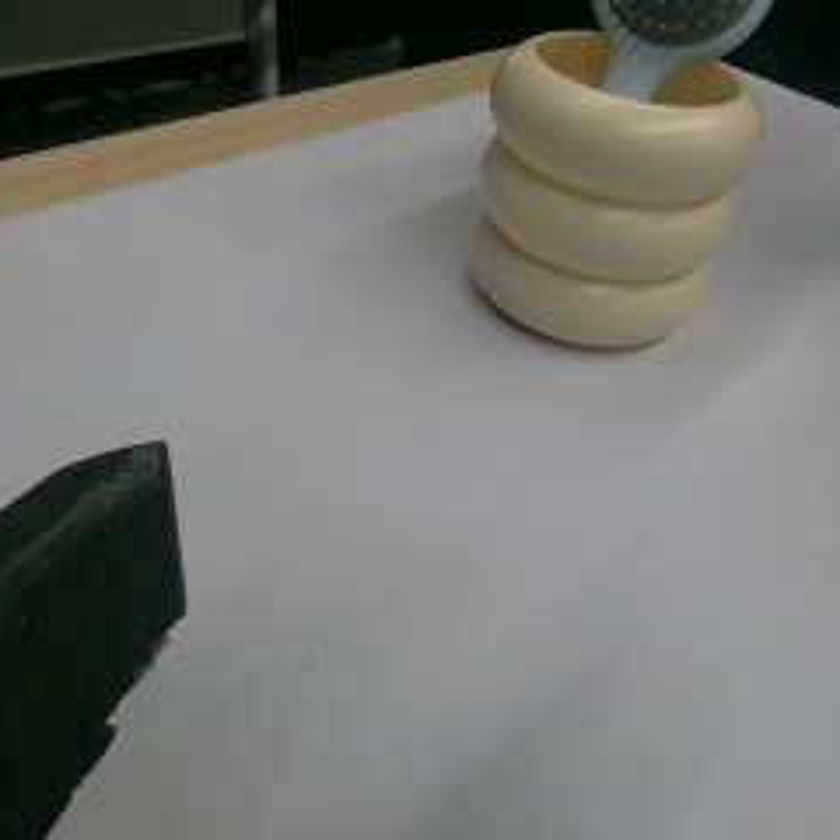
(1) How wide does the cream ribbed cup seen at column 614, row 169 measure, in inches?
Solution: approximately 3.8 inches
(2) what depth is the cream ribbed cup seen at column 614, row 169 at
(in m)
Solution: approximately 0.259 meters
